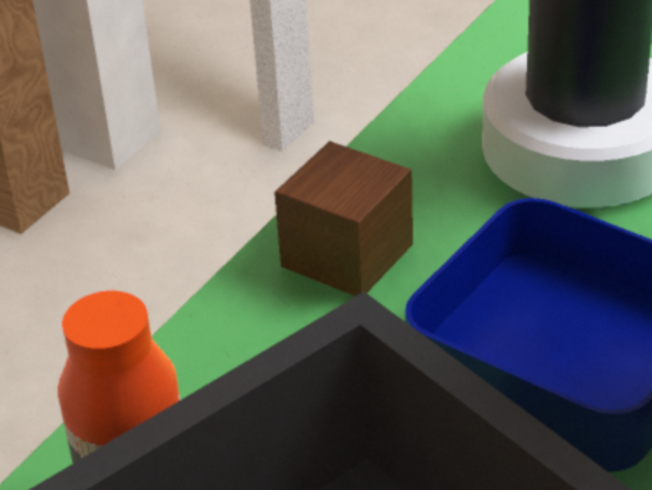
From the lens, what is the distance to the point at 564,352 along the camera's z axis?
0.673 metres

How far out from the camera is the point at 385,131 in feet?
2.651

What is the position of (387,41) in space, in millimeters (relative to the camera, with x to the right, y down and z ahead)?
(93, -306, 2391)

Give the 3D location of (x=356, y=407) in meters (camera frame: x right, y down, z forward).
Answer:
(0.012, 0.062, 0.610)

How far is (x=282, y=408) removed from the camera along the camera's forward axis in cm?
57.9

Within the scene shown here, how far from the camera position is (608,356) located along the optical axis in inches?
26.35

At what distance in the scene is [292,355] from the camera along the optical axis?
22.63 inches

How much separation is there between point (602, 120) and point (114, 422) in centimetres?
29.9

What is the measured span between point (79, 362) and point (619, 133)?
305mm

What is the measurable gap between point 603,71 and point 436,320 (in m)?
0.141

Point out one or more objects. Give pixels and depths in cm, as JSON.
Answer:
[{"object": "cube", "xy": [344, 218], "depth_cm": 68.5}, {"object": "tray", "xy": [574, 324], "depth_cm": 68.6}]

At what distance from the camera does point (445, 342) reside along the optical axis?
0.638 meters

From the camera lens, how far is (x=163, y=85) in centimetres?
232.7

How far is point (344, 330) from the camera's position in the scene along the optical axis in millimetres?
584

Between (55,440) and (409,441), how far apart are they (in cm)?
15.3
